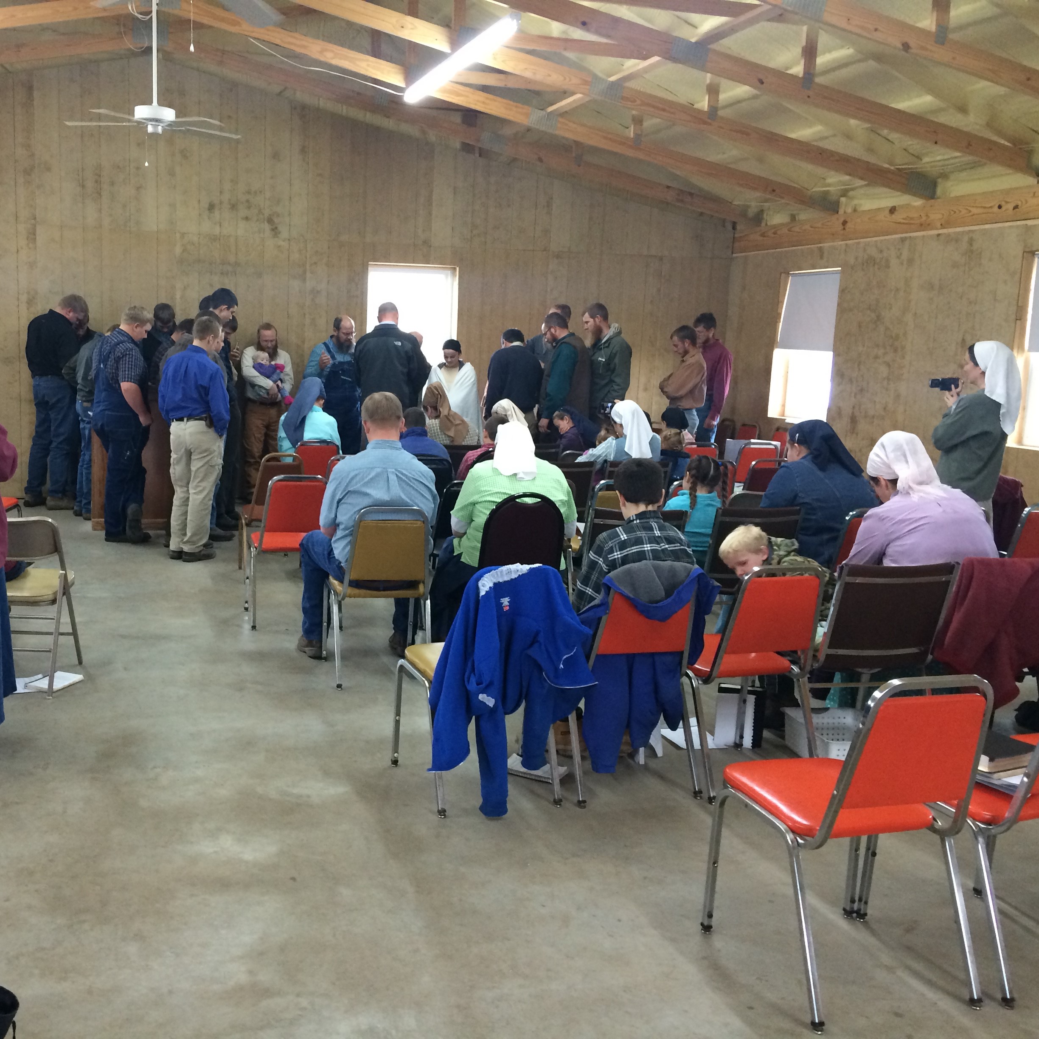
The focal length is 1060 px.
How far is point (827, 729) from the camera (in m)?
3.750
